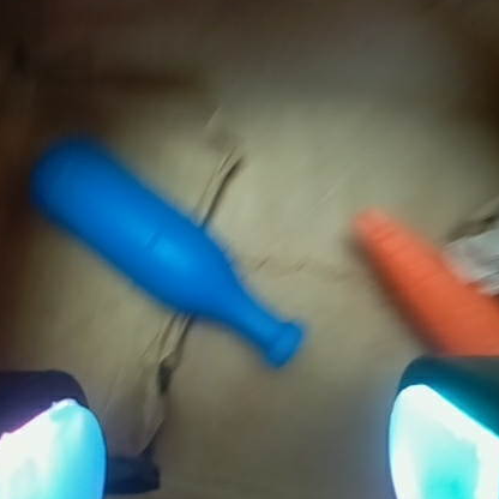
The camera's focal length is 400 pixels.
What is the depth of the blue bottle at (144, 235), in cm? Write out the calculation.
Physical span ≈ 12.1 cm
Opposite edges: (41, 157), (296, 352)
Span in pixels = √((296 - 41)² + (352 - 157)²) = 321 px
Depth = focal length × physical span / span in pixels = 400 × 12.1 / 321 = 15.1 cm
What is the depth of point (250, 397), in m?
0.165
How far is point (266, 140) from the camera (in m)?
0.172
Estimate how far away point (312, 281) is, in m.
0.168
